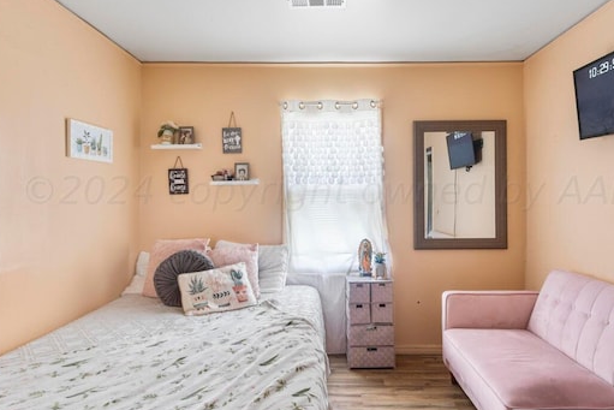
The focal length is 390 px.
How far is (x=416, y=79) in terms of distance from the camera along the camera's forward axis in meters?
3.38

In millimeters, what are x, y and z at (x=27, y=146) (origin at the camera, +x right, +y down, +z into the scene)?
(-1555, -332, 2232)

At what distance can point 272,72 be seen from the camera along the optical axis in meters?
3.45

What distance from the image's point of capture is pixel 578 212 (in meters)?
2.62

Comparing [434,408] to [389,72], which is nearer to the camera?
[434,408]

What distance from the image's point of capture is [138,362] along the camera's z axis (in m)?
1.88

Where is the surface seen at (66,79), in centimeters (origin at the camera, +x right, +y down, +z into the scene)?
(-154, -81, 254)

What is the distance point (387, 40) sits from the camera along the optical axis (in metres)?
2.90

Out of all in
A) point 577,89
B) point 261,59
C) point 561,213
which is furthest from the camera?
point 261,59

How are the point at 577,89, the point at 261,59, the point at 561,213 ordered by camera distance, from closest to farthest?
the point at 577,89 < the point at 561,213 < the point at 261,59

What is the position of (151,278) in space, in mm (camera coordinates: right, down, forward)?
(-1173, 554, 3030)

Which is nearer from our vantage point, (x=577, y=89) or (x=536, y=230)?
(x=577, y=89)

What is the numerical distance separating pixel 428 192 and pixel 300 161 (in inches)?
46.1

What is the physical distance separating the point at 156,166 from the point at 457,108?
274 cm

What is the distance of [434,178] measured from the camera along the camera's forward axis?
337 cm

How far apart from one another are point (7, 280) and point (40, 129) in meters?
0.86

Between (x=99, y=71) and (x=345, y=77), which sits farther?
(x=345, y=77)

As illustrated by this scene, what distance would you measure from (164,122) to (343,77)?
1.65 m

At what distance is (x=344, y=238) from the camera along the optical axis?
344 cm

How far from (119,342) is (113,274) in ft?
3.77

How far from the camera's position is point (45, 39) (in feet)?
7.67

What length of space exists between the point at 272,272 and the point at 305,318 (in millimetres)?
842

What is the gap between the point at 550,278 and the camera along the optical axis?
2.62 metres
